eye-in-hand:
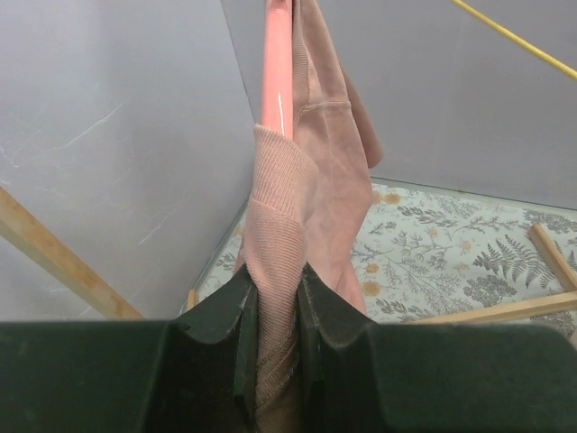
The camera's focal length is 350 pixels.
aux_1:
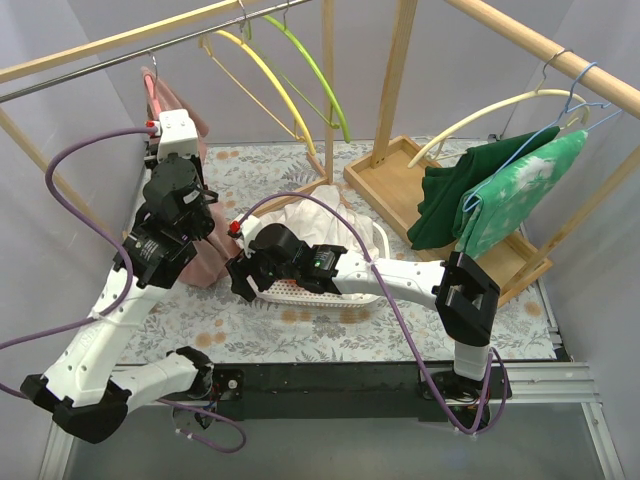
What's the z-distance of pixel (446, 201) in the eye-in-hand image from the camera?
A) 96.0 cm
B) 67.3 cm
B) 67.3 cm
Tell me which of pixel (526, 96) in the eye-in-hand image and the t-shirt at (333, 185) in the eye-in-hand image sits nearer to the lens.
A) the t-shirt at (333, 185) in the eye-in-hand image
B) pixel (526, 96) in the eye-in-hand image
A) the t-shirt at (333, 185) in the eye-in-hand image
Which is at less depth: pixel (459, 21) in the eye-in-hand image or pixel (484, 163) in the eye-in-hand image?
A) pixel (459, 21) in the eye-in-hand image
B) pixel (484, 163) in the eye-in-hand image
A) pixel (459, 21) in the eye-in-hand image
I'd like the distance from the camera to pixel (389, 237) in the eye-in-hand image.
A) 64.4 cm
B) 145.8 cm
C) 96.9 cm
A) 64.4 cm
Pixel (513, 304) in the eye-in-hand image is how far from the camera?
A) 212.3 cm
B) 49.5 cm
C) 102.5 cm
B) 49.5 cm
